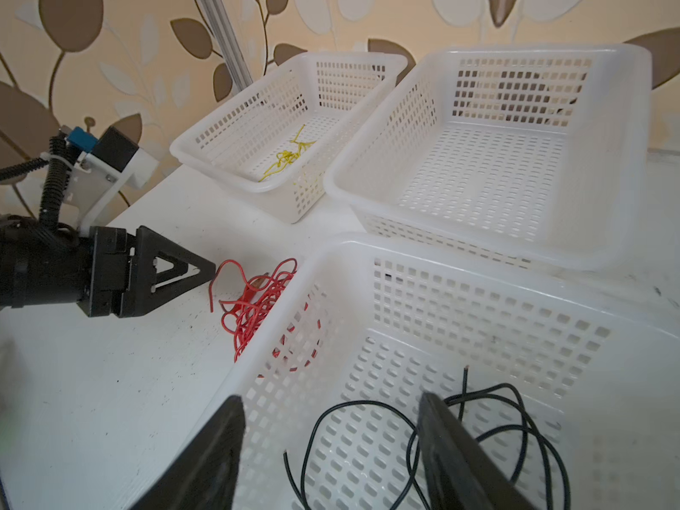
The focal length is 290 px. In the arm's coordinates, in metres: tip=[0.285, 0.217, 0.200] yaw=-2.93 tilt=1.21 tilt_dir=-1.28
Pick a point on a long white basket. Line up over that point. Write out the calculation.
Long white basket: pixel (390, 312)
Spot straight below the gripper: (374, 477)
Gap right in the image ~ 0.032 m
Gap up in the image ~ 0.117 m
Image right, in the arm's axes = (cos(yaw), sin(yaw)) = (cos(-2.93), sin(-2.93)) = (-0.978, -0.210)
Image up, in the arm's axes = (-sin(yaw), cos(yaw)) = (0.210, -0.978)
Move = gap right * image right + gap up * image up = 0.032 * (-0.978, -0.210) + 0.117 * (0.210, -0.978) = (-0.007, -0.121) m
Target = tip + move = (0.285, 0.217) + (-0.007, -0.121) = (0.278, 0.096) m
Distance to move = sqrt((-0.007)**2 + (-0.121)**2) = 0.121 m
Lined up before the move (within 0.02 m)? 0.121 >= 0.02, so no
